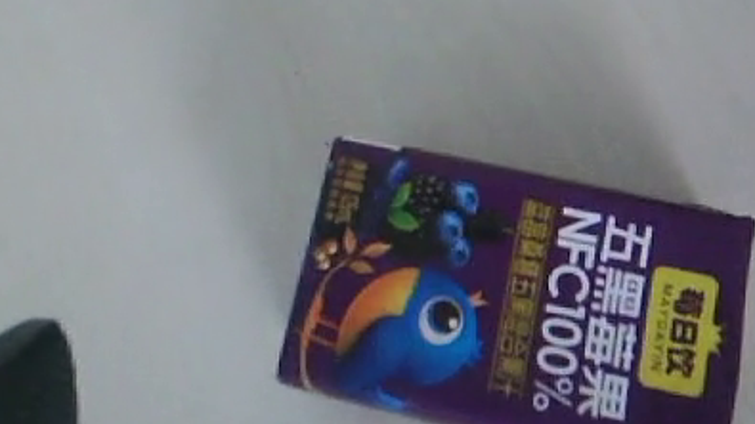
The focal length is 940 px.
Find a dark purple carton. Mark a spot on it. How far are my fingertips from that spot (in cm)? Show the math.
Where the fingertips would meet: pixel (474, 385), depth ≈ 12.0 cm
Dark purple carton: pixel (551, 314), depth ≈ 18.3 cm
Forward = object depth − fingertip depth = 18.3 − 12.0 = 6.3 cm
Right of the fingertips ≈ 1.5 cm
Down from the fingertips ≈ 0.3 cm
Distance = √(forward² + right² + down²) = √(6.3² + 1.5² + 0.3²) = 6.5 cm
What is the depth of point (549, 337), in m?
0.182
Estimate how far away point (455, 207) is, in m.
0.187
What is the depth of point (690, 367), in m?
0.181
